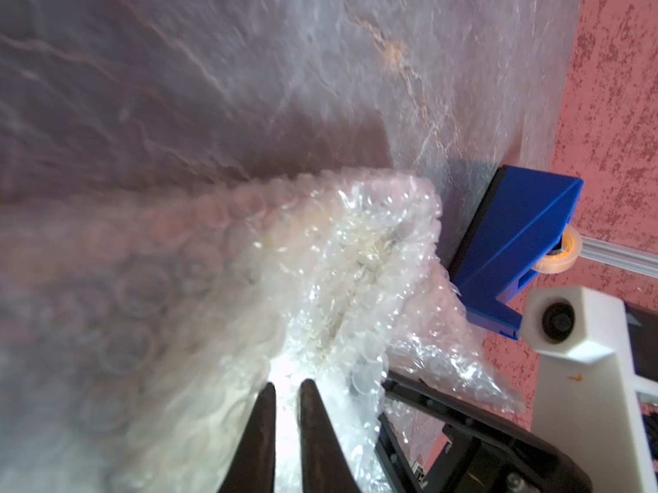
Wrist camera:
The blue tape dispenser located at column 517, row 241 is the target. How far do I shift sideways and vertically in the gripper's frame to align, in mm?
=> 209 millimetres right and 43 millimetres down.
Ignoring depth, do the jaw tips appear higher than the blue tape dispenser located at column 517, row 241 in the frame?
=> No.
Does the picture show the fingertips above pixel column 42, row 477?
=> Yes.
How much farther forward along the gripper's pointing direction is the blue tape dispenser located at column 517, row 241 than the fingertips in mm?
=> 173 millimetres.
